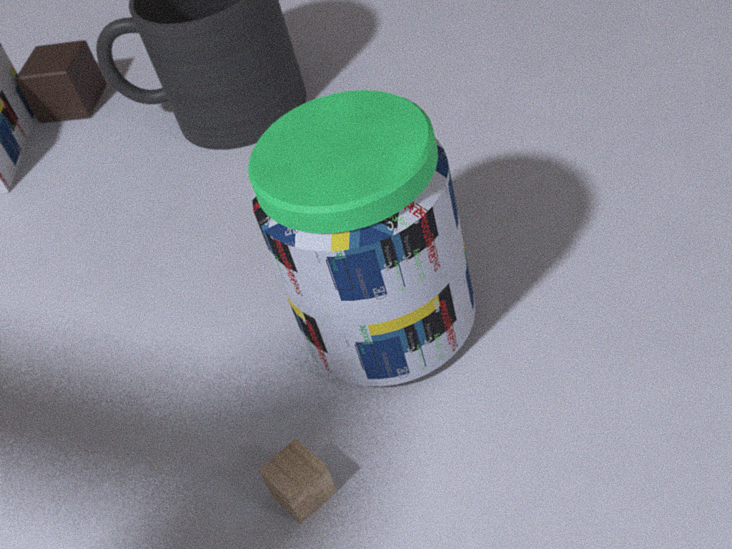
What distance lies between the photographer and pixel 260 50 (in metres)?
0.589

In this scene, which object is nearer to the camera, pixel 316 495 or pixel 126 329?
pixel 316 495

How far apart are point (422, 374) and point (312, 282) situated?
79 mm

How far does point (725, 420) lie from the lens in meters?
0.411

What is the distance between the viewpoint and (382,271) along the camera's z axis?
1.318ft

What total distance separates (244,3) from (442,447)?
0.967 ft

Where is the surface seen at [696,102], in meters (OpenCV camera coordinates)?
(0.195, -0.101, 0.561)

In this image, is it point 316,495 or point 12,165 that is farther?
point 12,165

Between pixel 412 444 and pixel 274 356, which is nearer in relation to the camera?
pixel 412 444

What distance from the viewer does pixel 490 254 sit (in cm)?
51.0

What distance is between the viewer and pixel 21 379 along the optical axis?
1.700 feet

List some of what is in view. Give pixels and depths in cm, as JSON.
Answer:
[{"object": "mug", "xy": [212, 66], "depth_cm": 58.1}]

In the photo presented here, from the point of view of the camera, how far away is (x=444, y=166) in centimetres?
41.2

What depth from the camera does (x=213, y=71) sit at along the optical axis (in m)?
0.583

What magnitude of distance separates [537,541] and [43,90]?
477 millimetres

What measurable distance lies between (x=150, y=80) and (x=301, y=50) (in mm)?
116

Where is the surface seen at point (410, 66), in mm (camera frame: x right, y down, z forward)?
(30, -142, 649)

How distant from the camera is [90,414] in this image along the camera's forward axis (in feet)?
1.608
